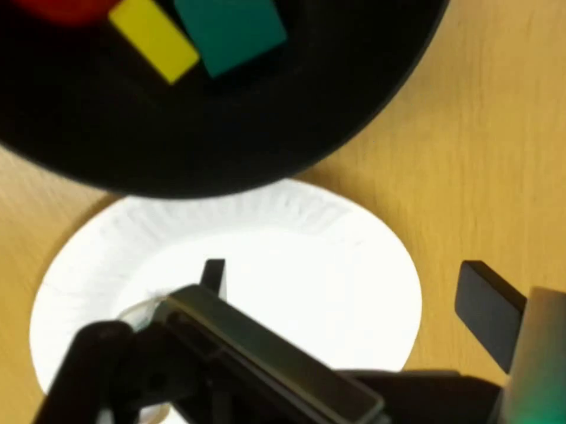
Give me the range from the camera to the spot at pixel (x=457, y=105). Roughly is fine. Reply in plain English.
Along the camera's viewing axis, the spot at pixel (x=457, y=105) is 23 centimeters out.
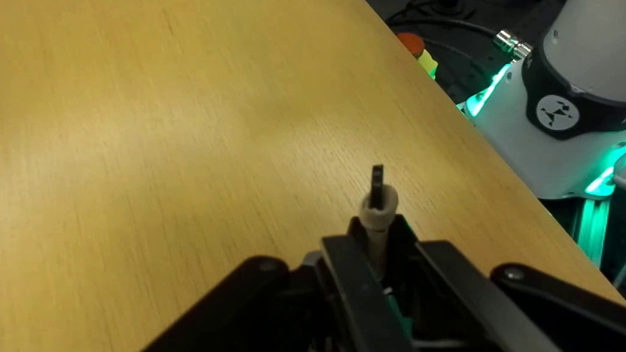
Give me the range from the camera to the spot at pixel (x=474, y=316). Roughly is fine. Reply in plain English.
Along the camera's viewing axis, the spot at pixel (x=474, y=316) is 10 centimeters out.
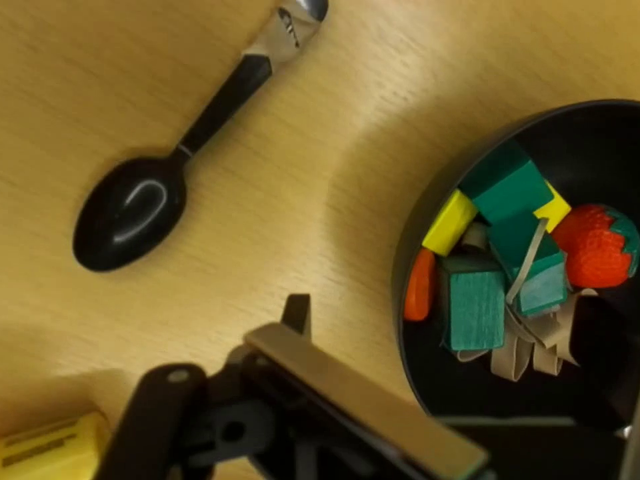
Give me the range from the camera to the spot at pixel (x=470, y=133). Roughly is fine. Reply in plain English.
Along the camera's viewing axis, the spot at pixel (x=470, y=133) is 25 centimeters out.
